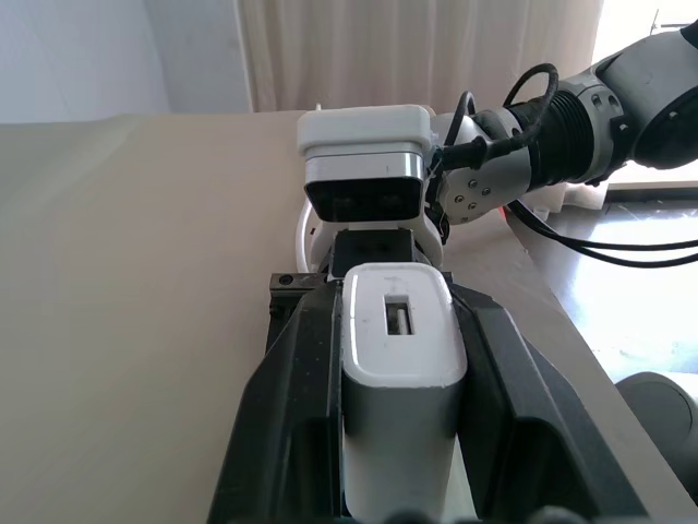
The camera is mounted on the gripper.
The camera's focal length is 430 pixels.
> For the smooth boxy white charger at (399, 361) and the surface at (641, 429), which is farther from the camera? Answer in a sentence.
It would be the surface at (641, 429).
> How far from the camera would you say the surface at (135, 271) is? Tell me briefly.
Close to 30.4 centimeters.
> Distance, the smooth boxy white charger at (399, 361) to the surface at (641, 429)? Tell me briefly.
approx 16.9 centimeters
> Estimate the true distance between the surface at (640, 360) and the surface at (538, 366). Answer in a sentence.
It's about 147.8 centimeters.
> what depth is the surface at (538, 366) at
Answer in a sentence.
Its depth is about 6.7 centimeters.
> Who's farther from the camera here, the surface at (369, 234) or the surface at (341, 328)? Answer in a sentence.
It's the surface at (369, 234).
